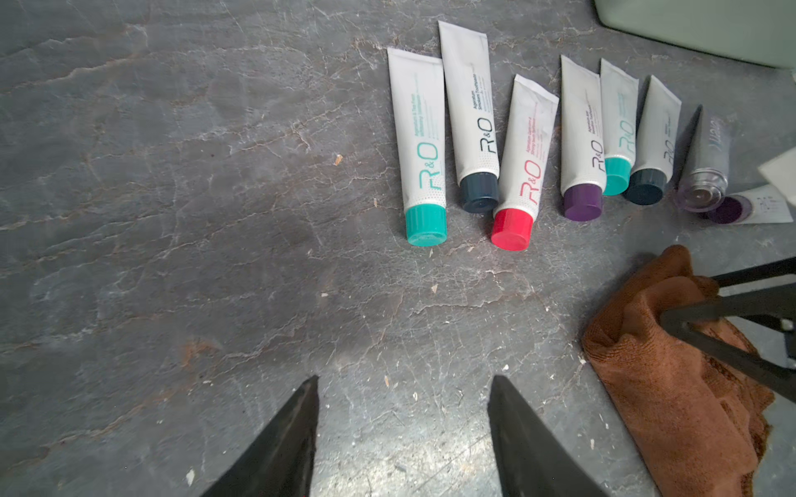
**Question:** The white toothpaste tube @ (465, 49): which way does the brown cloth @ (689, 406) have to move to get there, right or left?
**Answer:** left

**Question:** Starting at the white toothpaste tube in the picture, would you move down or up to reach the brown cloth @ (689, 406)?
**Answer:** down

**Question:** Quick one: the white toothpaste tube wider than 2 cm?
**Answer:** yes

